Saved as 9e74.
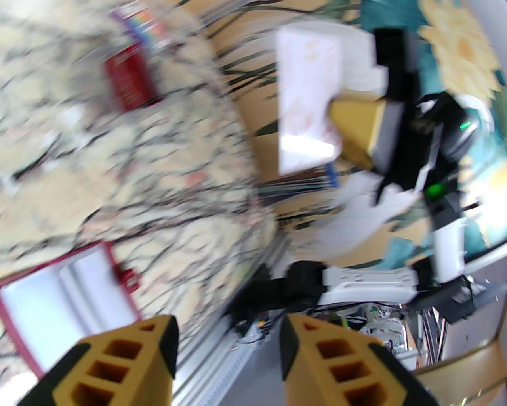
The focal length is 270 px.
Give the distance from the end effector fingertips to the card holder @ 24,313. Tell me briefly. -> I estimate 19.1 cm.
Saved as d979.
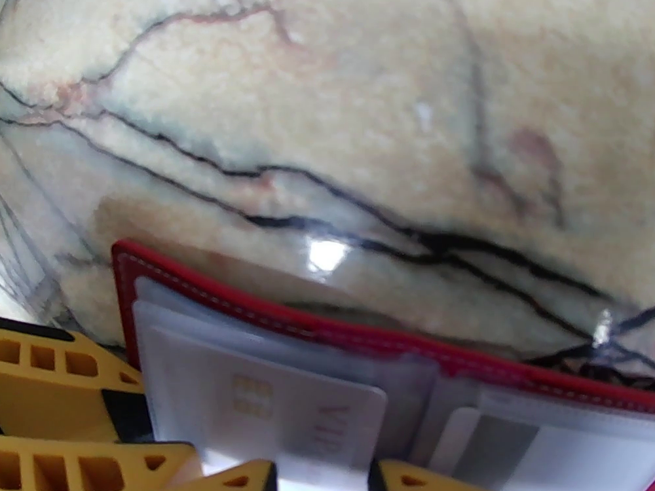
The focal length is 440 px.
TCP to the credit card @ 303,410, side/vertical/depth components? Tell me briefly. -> 0.7 cm left, 1.0 cm up and 0.2 cm forward, gripper frame.
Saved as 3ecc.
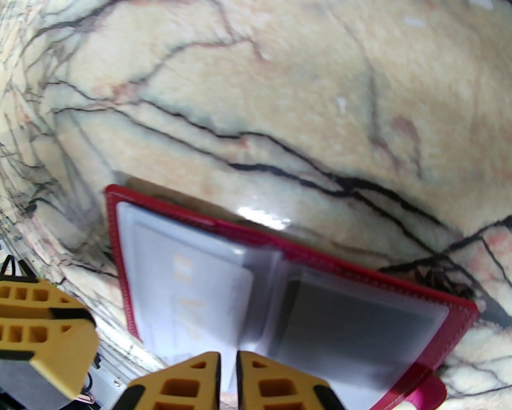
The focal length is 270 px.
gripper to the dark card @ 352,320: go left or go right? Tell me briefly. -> That's right.
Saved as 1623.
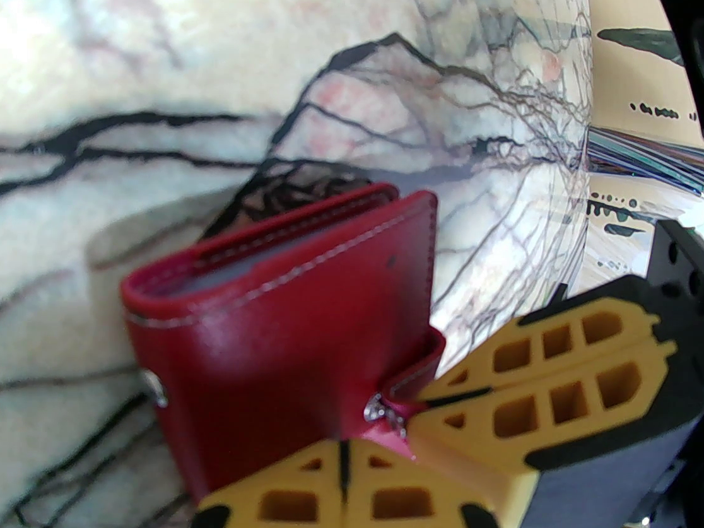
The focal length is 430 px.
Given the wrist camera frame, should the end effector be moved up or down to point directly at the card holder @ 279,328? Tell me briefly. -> Shift up.
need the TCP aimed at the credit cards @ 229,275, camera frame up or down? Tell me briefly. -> Head up to aim at the credit cards @ 229,275.
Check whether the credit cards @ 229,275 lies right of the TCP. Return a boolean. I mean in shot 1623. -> false
